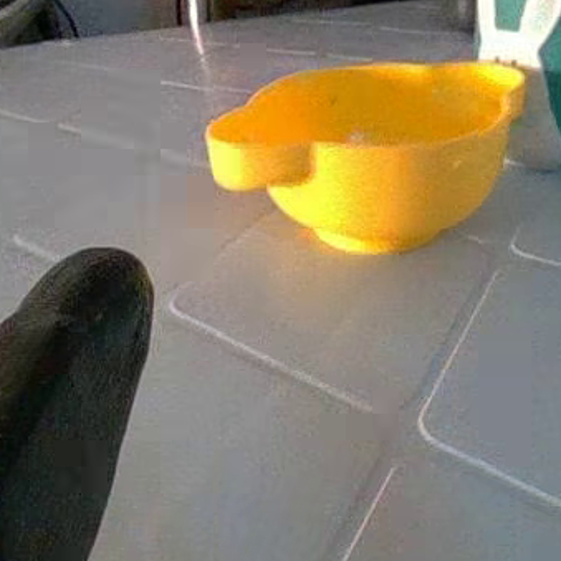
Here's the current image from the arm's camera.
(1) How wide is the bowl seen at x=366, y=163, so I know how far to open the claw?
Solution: About 11.4 centimetres
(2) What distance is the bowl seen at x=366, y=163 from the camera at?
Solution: About 23.6 centimetres
